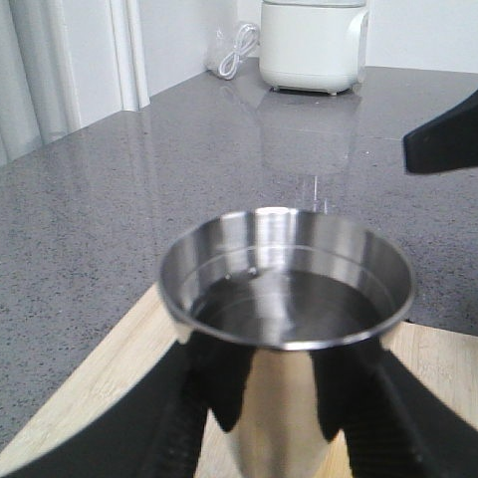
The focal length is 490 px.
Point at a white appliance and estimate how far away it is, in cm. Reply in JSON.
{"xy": [312, 39], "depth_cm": 94.3}
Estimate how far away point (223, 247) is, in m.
0.107
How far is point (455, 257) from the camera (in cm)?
46.1
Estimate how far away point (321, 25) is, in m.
0.931
